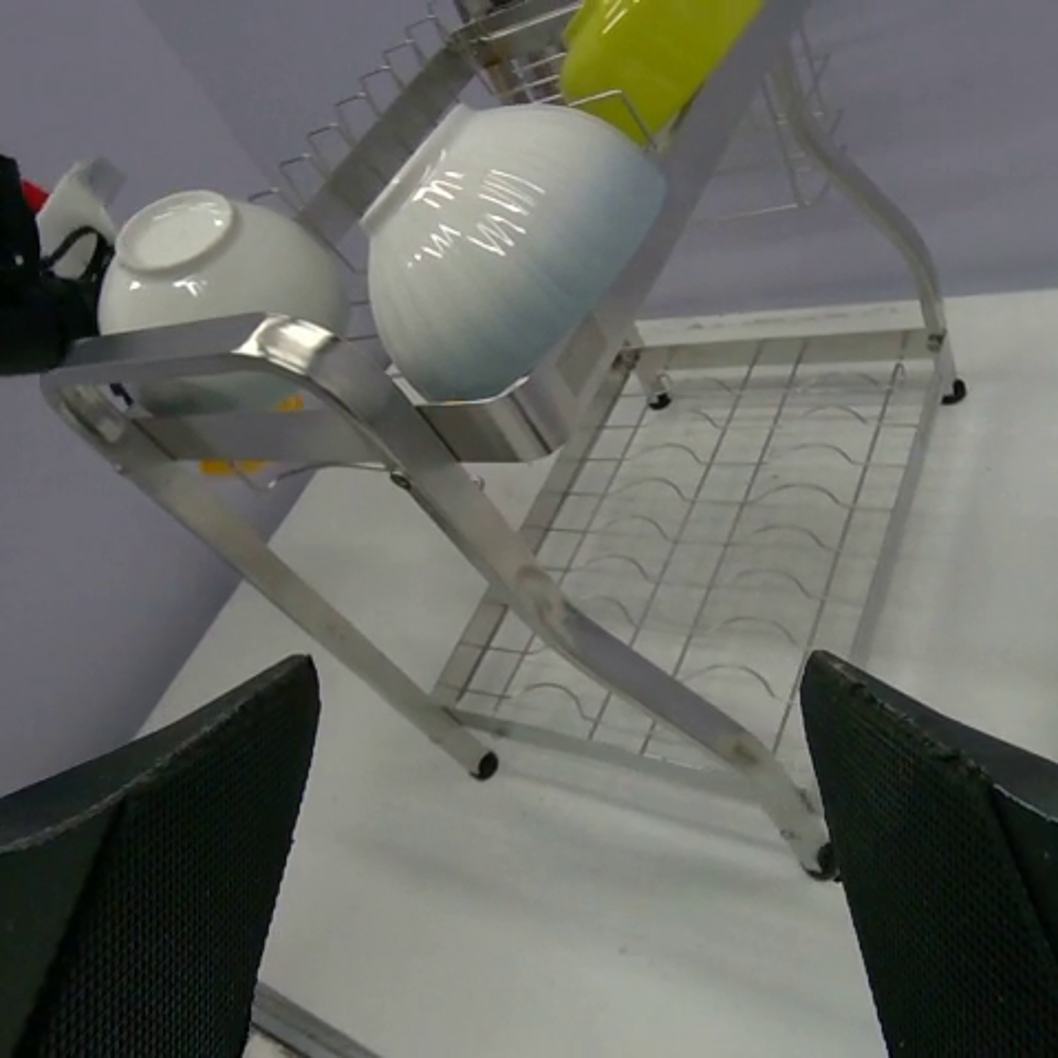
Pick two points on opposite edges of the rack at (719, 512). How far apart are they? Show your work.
Physical span ~ 45.6 cm
Opposite edges: (380, 693), (844, 155)
Span in pixels = sqrt((844 - 380)**2 + (693 - 155)**2) = 710 px
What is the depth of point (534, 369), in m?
0.275
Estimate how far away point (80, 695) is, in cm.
85.9
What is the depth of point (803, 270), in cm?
79.6
